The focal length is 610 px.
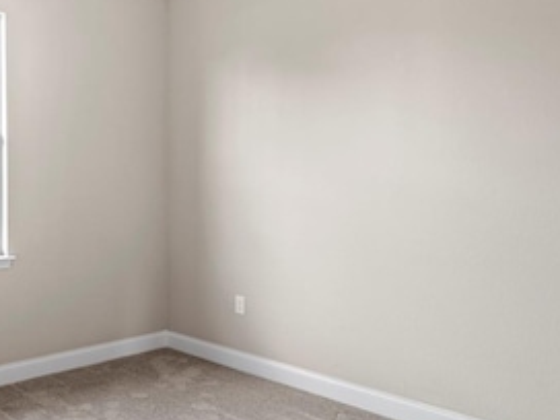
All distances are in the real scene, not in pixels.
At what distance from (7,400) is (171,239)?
1.67 meters

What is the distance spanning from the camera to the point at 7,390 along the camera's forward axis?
127 inches

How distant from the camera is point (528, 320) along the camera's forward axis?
9.63ft

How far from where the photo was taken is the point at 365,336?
3410 mm

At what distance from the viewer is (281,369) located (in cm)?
373

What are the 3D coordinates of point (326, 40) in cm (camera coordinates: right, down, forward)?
(23, -94, 351)

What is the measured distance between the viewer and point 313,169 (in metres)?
3.58

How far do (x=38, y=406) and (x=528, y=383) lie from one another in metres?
2.32

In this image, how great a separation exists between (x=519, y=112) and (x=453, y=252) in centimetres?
69

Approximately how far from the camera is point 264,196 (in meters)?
3.80

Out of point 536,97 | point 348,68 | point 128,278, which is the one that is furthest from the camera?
point 128,278

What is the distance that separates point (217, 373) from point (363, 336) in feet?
3.23

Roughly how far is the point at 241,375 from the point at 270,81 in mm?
1823

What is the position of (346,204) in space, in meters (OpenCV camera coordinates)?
(0.33, -0.03, 3.46)

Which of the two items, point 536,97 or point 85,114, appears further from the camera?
point 85,114

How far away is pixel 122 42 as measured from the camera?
13.1 ft

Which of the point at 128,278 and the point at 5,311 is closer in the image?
the point at 5,311

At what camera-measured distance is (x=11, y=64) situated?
3345mm

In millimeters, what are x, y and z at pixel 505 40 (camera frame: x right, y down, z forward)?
(943, -744, 2957)

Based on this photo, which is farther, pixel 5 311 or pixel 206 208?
pixel 206 208

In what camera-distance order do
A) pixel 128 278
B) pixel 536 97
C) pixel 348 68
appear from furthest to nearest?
pixel 128 278 > pixel 348 68 > pixel 536 97

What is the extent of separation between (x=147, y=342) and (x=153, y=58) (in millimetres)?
2020

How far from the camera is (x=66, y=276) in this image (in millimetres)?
3691
